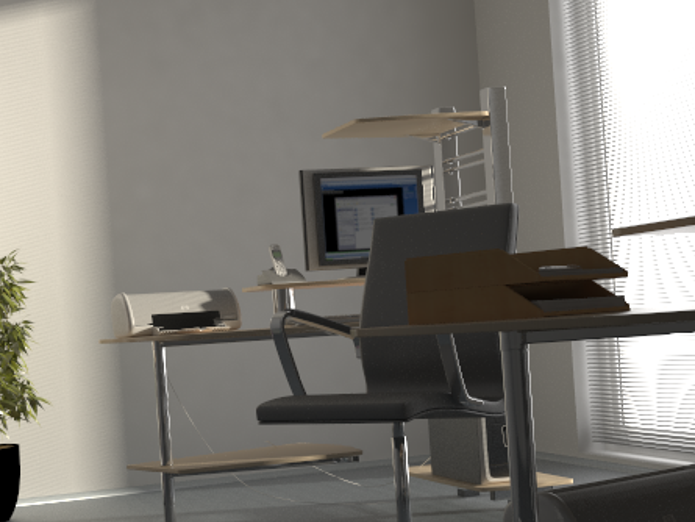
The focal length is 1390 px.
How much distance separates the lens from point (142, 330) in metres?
4.91

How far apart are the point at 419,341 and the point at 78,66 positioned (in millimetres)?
3137

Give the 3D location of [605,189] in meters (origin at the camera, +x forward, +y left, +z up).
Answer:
(6.21, -1.16, 0.32)

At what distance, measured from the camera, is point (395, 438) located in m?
3.79

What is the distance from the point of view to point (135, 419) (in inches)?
256

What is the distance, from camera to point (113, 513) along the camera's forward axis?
579 centimetres

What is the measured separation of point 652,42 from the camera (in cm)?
578

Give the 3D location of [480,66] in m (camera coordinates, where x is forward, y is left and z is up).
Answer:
(7.17, -0.69, 1.00)

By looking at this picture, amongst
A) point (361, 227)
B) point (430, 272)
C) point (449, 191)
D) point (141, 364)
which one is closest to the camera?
point (430, 272)

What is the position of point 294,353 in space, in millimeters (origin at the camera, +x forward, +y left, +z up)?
(6773, 258, -456)

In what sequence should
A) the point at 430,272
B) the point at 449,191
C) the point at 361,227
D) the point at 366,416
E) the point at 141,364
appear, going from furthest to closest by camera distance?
the point at 141,364
the point at 449,191
the point at 361,227
the point at 366,416
the point at 430,272

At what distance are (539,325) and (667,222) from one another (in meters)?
0.59

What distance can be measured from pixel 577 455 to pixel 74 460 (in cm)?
233

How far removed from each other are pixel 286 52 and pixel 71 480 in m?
2.30

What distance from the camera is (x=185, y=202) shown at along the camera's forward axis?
6641 millimetres

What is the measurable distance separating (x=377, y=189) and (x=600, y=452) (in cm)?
190

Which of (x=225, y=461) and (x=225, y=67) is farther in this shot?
(x=225, y=67)

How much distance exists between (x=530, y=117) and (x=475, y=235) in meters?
2.82

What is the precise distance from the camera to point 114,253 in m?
6.52

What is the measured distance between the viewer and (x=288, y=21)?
687cm

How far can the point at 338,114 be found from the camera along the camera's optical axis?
22.7 feet

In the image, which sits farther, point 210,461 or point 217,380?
point 217,380

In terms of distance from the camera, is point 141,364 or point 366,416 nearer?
point 366,416
